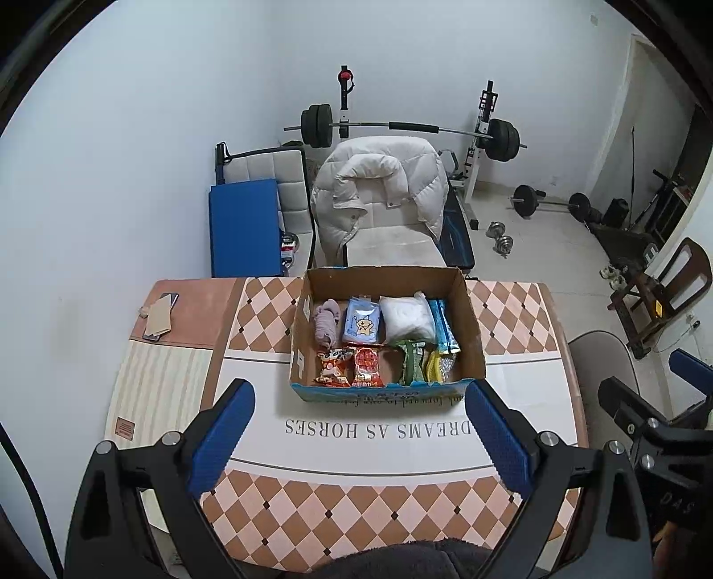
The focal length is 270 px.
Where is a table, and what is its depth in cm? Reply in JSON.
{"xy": [366, 450], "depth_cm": 43.8}
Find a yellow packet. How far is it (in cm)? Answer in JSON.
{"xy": [435, 368], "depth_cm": 47.8}
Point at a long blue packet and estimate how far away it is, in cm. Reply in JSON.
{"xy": [442, 325], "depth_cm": 52.1}
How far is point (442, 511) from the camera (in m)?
0.362
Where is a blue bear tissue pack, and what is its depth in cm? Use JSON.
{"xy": [363, 326], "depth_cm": 54.7}
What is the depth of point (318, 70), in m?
1.358
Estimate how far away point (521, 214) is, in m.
1.915
